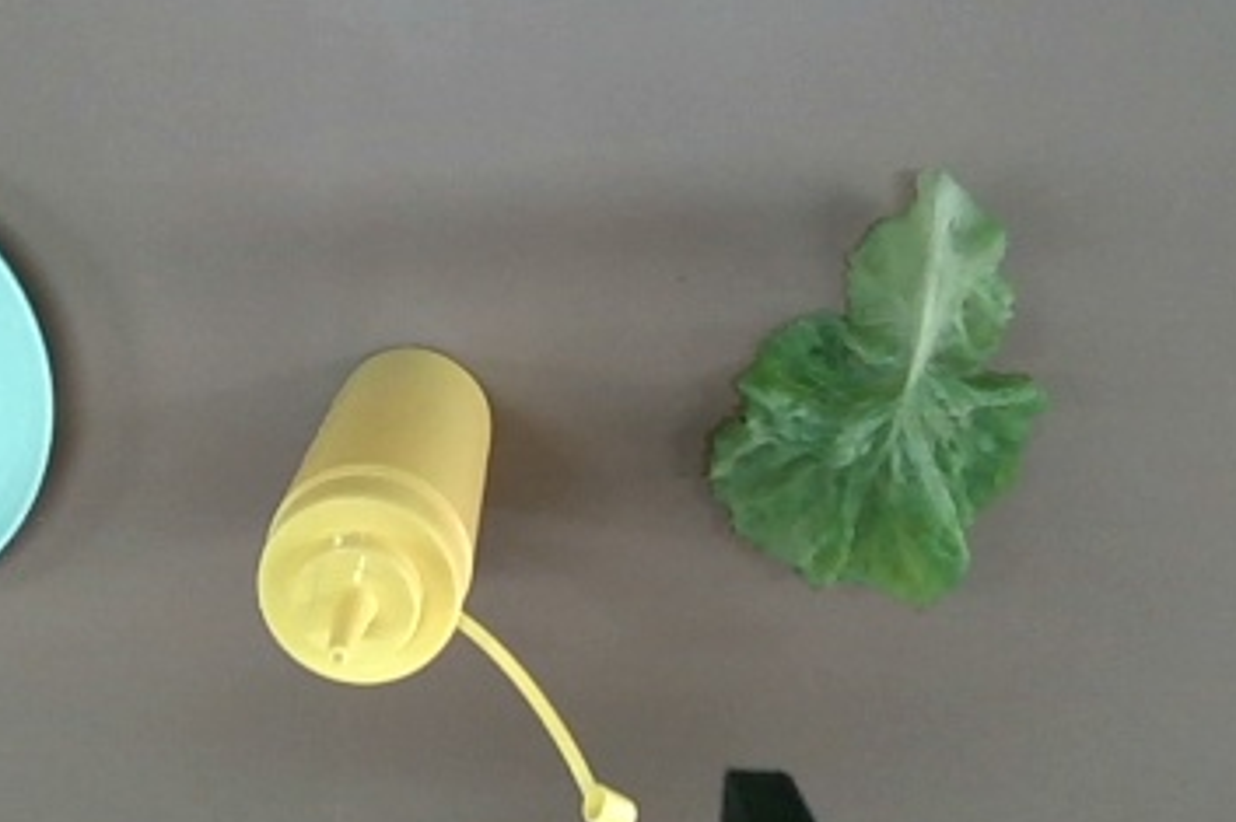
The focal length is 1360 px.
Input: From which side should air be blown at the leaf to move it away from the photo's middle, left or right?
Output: Left
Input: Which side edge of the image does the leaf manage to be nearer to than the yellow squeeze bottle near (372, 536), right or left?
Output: Right
